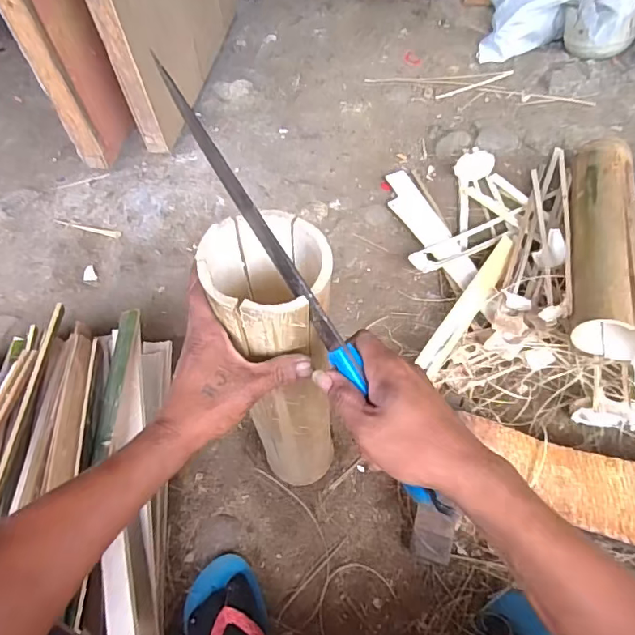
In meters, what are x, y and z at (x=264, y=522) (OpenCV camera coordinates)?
(-0.078, 0.301, 0.743)

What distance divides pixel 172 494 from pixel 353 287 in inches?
19.48

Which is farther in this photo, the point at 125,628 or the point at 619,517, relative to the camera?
the point at 619,517

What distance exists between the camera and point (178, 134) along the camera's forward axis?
1.134 meters

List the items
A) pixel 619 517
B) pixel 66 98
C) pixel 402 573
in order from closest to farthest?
1. pixel 619 517
2. pixel 402 573
3. pixel 66 98

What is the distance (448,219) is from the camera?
1.067 metres

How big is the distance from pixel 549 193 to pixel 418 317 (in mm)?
416

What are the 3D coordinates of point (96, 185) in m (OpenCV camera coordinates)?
(-0.513, -0.308, 1.151)

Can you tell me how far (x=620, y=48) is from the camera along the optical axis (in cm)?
125.6

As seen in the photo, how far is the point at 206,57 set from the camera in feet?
4.159

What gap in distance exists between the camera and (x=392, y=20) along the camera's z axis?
1.474 metres

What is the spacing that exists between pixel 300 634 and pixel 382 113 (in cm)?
113.7

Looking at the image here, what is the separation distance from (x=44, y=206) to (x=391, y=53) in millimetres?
999

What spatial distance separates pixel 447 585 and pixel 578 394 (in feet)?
1.190

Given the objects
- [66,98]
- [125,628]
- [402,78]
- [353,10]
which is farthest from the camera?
[353,10]

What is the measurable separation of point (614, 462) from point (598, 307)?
0.715ft

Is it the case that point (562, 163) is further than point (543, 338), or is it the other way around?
point (562, 163)

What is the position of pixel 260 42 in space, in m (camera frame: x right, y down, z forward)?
(-0.169, -0.812, 1.470)

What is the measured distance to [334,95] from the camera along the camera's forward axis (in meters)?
1.316

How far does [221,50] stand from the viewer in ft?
4.656

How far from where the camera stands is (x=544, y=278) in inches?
35.21

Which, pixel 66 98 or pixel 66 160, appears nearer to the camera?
pixel 66 98

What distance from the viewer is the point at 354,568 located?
0.716 meters
